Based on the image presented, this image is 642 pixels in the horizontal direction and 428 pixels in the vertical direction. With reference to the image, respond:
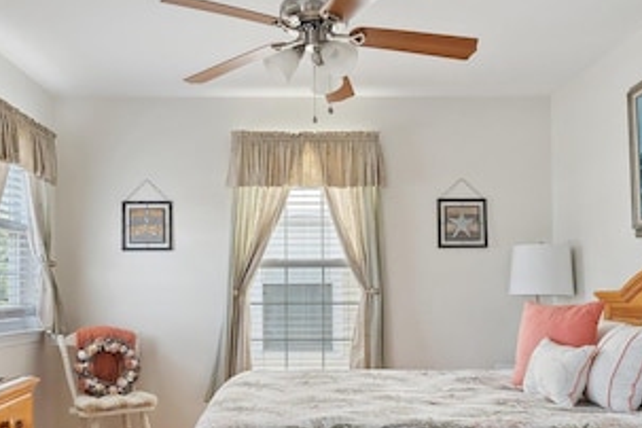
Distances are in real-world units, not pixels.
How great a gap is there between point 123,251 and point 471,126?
2.69 m

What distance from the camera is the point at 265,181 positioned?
15.0 feet

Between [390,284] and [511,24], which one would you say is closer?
[511,24]

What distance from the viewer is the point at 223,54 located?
3868 millimetres

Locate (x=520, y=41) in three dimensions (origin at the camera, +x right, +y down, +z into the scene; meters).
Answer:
(1.13, -0.96, 3.82)

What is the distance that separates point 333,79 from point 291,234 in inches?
78.7

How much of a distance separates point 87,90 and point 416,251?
259cm

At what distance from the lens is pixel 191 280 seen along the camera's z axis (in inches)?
180

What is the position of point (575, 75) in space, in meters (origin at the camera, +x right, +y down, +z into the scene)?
(1.67, -0.90, 4.43)

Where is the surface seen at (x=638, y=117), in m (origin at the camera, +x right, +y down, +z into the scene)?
(1.70, -0.50, 3.57)

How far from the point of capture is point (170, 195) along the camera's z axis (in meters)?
4.63

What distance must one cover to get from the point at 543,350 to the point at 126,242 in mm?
2997

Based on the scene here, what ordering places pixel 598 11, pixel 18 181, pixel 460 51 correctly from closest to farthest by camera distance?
1. pixel 460 51
2. pixel 598 11
3. pixel 18 181

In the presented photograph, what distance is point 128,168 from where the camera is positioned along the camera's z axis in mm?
4640

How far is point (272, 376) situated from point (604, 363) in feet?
5.13

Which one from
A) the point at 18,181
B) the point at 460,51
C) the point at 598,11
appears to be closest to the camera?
the point at 460,51

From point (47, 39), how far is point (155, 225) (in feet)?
4.78

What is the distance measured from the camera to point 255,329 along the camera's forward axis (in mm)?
4632

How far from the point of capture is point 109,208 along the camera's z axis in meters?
4.59

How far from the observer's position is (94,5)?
3220mm

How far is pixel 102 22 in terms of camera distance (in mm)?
3415

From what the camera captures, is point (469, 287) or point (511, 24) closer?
point (511, 24)

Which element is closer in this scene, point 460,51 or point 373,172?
point 460,51
